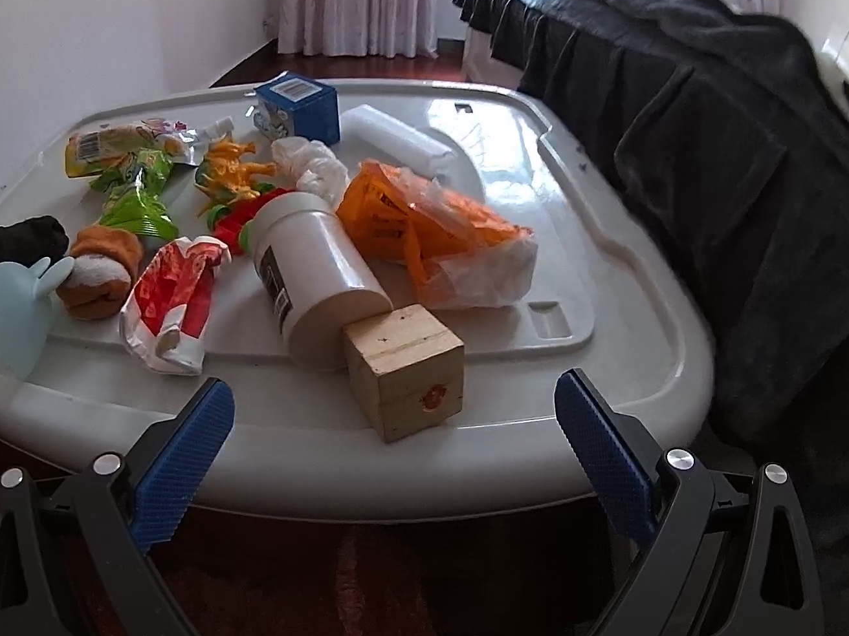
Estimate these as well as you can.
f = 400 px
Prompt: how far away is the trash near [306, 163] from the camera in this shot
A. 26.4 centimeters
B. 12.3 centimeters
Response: A

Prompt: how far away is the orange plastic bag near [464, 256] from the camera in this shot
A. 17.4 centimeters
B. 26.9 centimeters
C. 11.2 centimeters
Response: A

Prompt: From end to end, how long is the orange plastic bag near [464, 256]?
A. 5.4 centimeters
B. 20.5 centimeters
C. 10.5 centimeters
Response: C

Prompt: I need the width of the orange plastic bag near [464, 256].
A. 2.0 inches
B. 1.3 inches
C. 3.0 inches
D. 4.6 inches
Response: A

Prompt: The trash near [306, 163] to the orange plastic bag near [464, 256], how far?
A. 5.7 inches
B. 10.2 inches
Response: A

